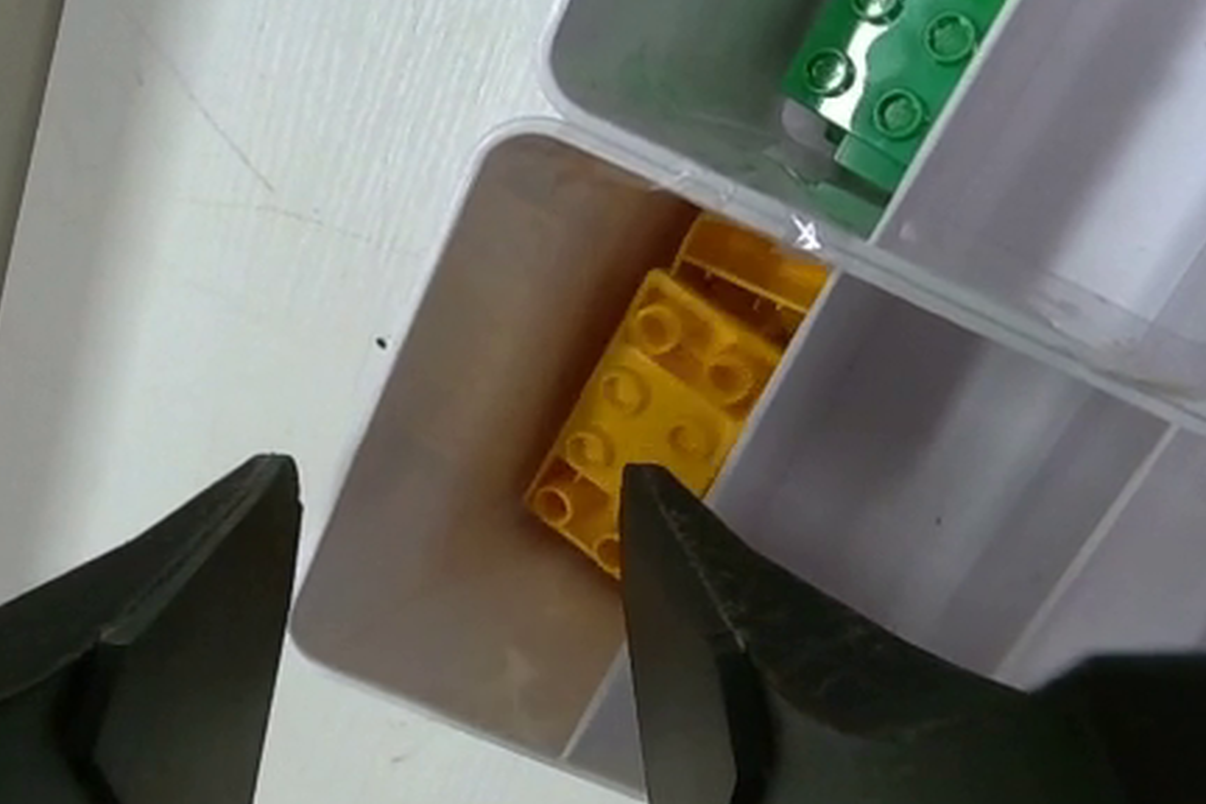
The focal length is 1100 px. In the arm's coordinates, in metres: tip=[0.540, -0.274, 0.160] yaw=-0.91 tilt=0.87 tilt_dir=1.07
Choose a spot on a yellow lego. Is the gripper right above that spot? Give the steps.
Yellow lego: pixel (671, 395)
Where the gripper would land: (628, 415)
Error right in the image ≈ 0.009 m
Error up in the image ≈ 0.005 m
Image right, in the arm's axes = (cos(yaw), sin(yaw)) = (cos(-0.91), sin(-0.91)) = (0.614, -0.790)
Image up, in the arm's axes = (-sin(yaw), cos(yaw)) = (0.790, 0.614)
Move = error right × image right + error up × image up = 0.009 × (0.614, -0.790) + 0.005 × (0.790, 0.614) = (0.009, -0.004) m
Goal = tip + move = (0.540, -0.274) + (0.009, -0.004) = (0.549, -0.278) m
Distance to move = √(0.009² + (-0.004)²) = 0.010 m
Lined up (within 0.02 m)? 0.010 < 0.02, so yes
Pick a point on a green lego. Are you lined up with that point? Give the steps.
Green lego: pixel (883, 60)
Where the gripper would land: (628, 415)
Error right in the image ≈ 0.043 m
Error up in the image ≈ 0.068 m
Image right, in the arm's axes = (cos(yaw), sin(yaw)) = (cos(-0.91), sin(-0.91)) = (0.614, -0.790)
Image up, in the arm's axes = (-sin(yaw), cos(yaw)) = (0.790, 0.614)
Move = error right × image right + error up × image up = 0.043 × (0.614, -0.790) + 0.068 × (0.790, 0.614) = (0.080, 0.008) m
Goal = tip + move = (0.540, -0.274) + (0.080, 0.008) = (0.620, -0.266) m
Distance to move = √(0.080² + 0.008²) = 0.080 m
Lined up (within 0.02 m)? 0.080 ≥ 0.02, so no
